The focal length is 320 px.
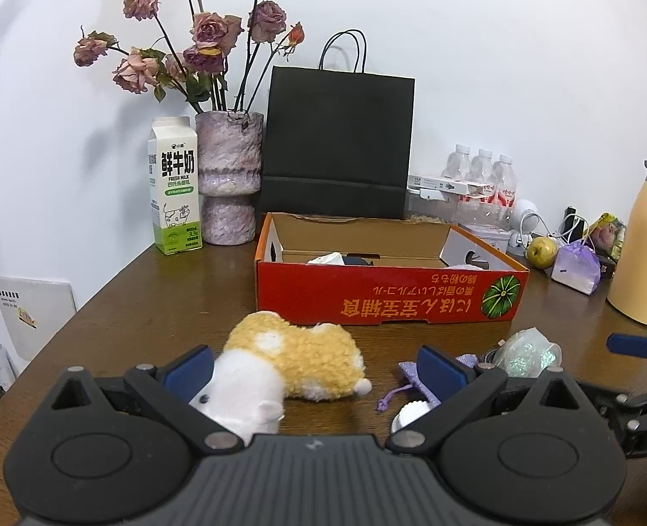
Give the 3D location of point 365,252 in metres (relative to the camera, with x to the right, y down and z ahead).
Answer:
(0.072, -0.018, 0.544)

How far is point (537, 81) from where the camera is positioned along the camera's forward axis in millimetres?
580

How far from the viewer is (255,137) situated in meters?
0.508

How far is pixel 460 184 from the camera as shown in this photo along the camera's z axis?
51.9cm

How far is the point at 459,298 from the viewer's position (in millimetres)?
336

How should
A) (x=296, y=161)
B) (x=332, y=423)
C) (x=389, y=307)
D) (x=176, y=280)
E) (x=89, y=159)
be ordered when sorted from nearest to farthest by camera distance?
(x=332, y=423)
(x=389, y=307)
(x=176, y=280)
(x=296, y=161)
(x=89, y=159)

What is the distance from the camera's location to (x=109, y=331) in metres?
0.280

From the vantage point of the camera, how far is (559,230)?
0.720m

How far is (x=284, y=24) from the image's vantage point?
15.04 inches

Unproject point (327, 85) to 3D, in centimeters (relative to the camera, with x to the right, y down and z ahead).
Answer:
(0.9, -30.2, 48.4)

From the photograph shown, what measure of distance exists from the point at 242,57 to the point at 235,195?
0.299m

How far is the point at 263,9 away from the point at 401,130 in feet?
1.003

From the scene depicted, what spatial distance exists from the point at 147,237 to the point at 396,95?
1.954 feet

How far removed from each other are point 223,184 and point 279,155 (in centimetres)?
10.6

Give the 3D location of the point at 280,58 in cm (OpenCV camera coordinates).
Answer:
(-8.4, -41.3, 54.5)

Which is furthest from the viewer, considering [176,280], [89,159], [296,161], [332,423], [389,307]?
[89,159]

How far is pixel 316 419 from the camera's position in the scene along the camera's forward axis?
0.693ft

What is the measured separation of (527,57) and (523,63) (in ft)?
0.091

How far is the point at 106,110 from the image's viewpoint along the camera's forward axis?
1.752ft

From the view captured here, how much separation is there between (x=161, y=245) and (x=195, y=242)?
0.061 m

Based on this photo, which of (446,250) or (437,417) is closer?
(437,417)

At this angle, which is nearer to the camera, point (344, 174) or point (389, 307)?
point (389, 307)
